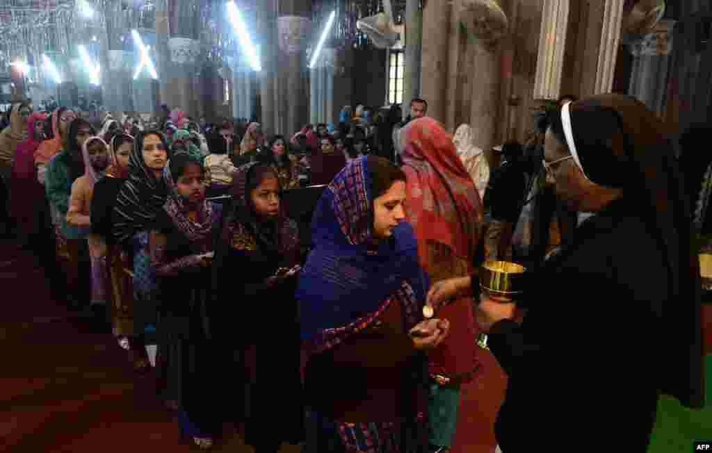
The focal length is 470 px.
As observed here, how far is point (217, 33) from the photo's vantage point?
47.7 feet

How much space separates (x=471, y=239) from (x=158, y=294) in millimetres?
1679

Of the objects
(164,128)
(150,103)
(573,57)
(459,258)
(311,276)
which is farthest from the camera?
(150,103)

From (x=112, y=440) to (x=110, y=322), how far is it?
1450mm

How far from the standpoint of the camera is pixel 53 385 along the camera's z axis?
3.21 meters

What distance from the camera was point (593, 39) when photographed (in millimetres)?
5027

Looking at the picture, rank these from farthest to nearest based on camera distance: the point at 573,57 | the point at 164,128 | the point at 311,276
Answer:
the point at 164,128 > the point at 573,57 > the point at 311,276

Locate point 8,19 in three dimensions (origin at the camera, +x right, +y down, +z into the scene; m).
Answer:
(-17.85, -10.67, 24.33)

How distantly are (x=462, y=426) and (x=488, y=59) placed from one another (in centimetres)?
503

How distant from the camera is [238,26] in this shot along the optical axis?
728 inches

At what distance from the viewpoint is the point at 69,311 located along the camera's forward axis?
434cm

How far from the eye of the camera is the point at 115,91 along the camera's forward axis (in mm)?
18078

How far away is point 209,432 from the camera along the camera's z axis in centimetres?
262

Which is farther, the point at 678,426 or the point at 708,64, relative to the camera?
the point at 708,64

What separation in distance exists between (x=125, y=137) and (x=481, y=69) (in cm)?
475

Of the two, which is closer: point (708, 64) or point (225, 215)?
point (225, 215)

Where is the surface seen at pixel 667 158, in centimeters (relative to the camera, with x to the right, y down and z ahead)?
(65, -14, 99)

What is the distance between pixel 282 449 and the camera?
2.66m

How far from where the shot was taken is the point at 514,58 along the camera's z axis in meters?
6.46

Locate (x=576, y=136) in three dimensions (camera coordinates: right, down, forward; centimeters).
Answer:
(47, -19, 101)

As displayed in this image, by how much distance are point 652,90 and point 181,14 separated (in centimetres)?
1139

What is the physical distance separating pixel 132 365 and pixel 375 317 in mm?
2724

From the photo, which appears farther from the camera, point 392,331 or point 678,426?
point 678,426
